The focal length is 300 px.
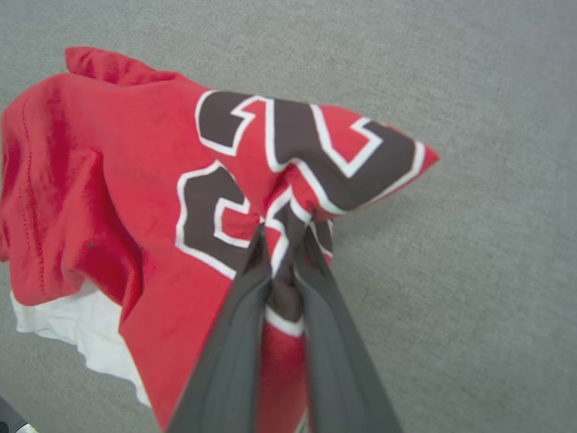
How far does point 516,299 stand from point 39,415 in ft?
0.969

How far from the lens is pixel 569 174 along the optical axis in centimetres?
17.2

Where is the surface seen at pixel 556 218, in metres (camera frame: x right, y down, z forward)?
(0.152, 0.001, 0.166)

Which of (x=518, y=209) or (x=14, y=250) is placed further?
(x=518, y=209)

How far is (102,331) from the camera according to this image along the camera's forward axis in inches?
5.68

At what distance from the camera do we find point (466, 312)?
156mm

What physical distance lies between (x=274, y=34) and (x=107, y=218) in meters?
0.173

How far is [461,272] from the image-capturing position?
6.33 inches

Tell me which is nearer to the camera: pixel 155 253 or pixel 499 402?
pixel 155 253

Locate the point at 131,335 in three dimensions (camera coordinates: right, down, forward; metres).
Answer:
(-0.068, 0.051, 0.124)

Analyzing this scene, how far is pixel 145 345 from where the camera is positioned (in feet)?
0.404

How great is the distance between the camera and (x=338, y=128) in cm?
7.5

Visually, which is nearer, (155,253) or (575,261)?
(155,253)

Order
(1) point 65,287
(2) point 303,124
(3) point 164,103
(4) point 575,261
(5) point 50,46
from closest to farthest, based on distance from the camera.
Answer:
(2) point 303,124, (3) point 164,103, (1) point 65,287, (4) point 575,261, (5) point 50,46

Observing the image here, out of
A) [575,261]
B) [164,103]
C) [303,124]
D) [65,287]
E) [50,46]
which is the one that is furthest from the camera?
[50,46]

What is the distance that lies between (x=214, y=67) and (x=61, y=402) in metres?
0.244

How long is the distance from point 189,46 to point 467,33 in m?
0.201

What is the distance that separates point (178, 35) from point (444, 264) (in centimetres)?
24.3

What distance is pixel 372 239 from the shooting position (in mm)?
167

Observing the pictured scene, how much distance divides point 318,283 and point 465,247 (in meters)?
0.129

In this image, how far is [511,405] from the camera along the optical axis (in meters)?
0.146

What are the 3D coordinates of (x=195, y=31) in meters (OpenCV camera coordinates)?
(-0.071, -0.142, 0.219)

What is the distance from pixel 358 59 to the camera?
20.1 centimetres
